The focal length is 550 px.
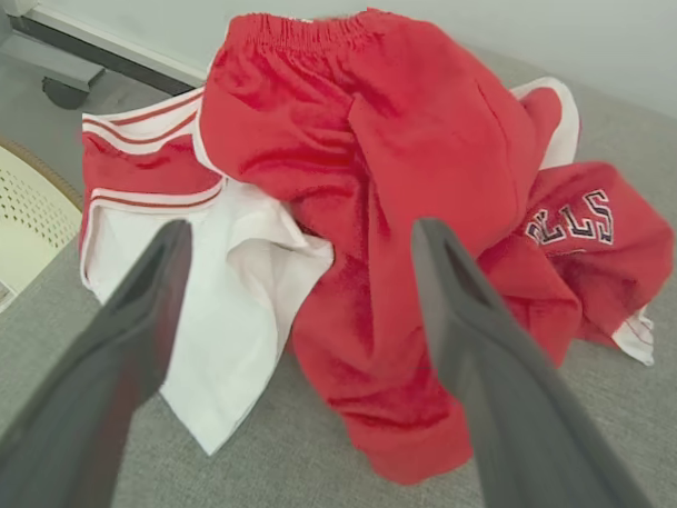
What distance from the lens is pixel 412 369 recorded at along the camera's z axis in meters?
0.206

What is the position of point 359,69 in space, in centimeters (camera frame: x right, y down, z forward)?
(1.0, -8.5, 24.4)

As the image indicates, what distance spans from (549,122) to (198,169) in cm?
17.2

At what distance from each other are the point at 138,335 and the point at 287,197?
144 mm

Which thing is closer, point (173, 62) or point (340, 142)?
point (340, 142)

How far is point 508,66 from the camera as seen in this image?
0.429 metres

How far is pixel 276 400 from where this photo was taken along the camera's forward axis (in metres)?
0.241

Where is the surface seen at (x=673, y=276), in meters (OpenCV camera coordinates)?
(0.180, 0.012, 0.303)

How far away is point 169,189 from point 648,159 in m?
0.307

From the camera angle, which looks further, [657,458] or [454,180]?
[657,458]

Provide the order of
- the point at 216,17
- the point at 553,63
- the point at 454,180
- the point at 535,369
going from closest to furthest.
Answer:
the point at 535,369, the point at 454,180, the point at 553,63, the point at 216,17

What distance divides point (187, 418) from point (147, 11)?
0.645 meters

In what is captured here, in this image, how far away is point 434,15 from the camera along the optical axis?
553 millimetres

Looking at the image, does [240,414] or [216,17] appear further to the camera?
[216,17]

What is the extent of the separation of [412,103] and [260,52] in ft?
0.248

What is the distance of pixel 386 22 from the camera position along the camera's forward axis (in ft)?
0.813

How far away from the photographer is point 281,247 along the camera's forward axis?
0.219 meters

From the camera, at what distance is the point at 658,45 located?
0.498 metres

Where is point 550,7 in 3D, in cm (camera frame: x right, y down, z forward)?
(20.0, -23.4, 50.7)

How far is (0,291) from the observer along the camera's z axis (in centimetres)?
62.2

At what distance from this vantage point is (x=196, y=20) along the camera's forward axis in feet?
2.202

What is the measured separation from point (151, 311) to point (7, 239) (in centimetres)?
67.7

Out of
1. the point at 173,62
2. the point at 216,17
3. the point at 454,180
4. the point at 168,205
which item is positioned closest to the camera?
the point at 454,180
